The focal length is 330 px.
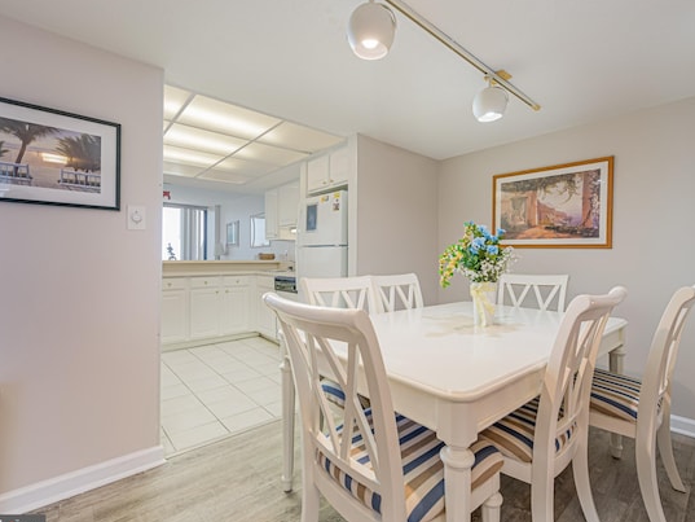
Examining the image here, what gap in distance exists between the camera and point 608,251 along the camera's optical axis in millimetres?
2340

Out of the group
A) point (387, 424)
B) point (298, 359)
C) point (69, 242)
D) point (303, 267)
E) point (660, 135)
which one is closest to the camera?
point (387, 424)

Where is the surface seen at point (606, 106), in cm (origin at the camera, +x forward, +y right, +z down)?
(219, 183, -108)

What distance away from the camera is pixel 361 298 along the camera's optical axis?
6.36 feet

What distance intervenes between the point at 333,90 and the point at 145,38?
1.01 meters

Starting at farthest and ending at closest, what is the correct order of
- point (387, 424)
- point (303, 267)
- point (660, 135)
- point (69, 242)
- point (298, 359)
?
point (303, 267)
point (660, 135)
point (69, 242)
point (298, 359)
point (387, 424)

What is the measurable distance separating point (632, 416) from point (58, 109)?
2889 millimetres

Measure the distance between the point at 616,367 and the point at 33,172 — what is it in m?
3.13

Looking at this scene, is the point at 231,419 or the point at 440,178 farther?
the point at 440,178

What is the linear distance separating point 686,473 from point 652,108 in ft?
7.48

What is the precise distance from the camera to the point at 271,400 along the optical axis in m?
2.54

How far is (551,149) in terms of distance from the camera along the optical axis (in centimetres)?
266

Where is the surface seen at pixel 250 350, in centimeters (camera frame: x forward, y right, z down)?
(391, -112, 106)

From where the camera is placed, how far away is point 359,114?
252 centimetres

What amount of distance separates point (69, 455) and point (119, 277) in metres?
0.87

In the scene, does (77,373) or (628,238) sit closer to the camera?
(77,373)

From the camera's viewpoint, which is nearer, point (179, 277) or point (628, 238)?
point (628, 238)

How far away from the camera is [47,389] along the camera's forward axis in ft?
5.33

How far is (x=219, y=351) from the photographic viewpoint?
3.88 metres

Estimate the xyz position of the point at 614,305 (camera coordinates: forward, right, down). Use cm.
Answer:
(95, 83, 14)

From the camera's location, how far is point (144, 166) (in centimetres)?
187

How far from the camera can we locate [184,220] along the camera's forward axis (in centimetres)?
619

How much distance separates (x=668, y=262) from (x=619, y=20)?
1601 millimetres
